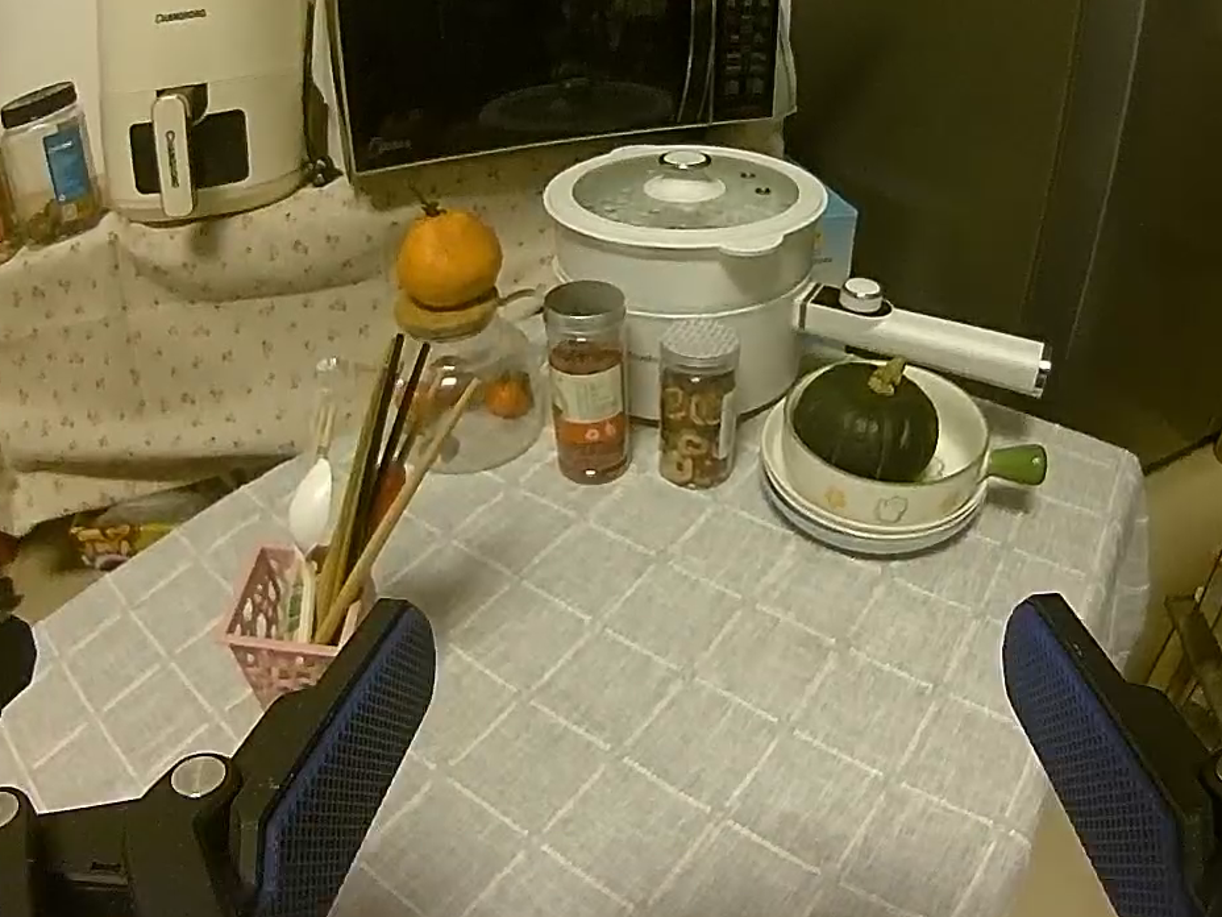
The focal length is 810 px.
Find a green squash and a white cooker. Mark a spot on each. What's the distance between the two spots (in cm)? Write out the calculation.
Green squash: pixel (860, 415), depth ≈ 54.0 cm
White cooker: pixel (699, 231), depth ≈ 58.7 cm
Offset across the image ≈ 17.2 cm
Depth offset = 58.7 − 54.0 = 4.7 cm
Distance = √(offset across the image² + depth offset²) = √(17.2² + 4.7²) = 17.8 cm
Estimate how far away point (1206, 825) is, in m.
0.064
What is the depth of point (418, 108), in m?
0.686
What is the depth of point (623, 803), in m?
0.402
